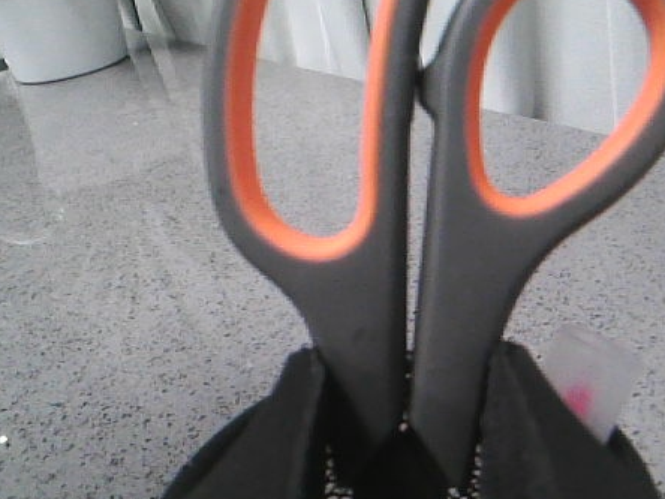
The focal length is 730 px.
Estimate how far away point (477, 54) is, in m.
0.12
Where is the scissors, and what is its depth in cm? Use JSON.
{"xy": [487, 240], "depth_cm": 11.9}
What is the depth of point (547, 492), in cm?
7.4
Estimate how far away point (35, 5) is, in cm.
82.9
